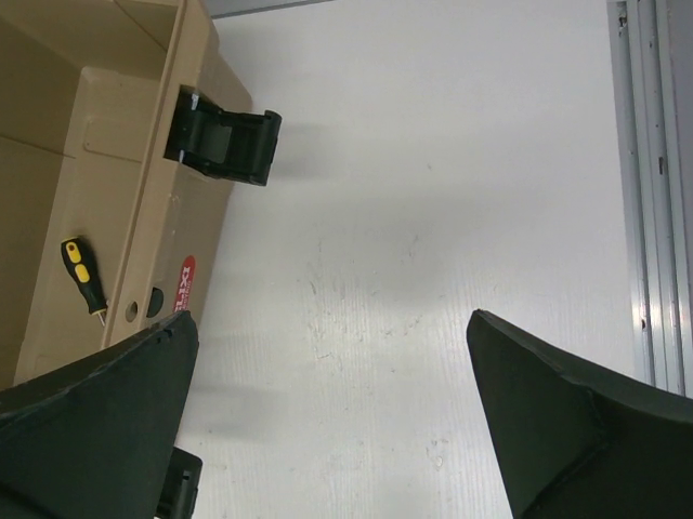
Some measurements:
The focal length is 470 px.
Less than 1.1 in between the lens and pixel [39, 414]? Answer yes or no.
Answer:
No
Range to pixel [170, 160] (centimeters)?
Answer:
30.2 cm
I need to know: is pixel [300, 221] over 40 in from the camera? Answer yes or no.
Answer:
No
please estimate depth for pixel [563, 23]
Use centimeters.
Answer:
43.4 cm
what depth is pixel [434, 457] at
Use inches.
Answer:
17.5 in
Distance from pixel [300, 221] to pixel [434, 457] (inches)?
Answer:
10.3 in
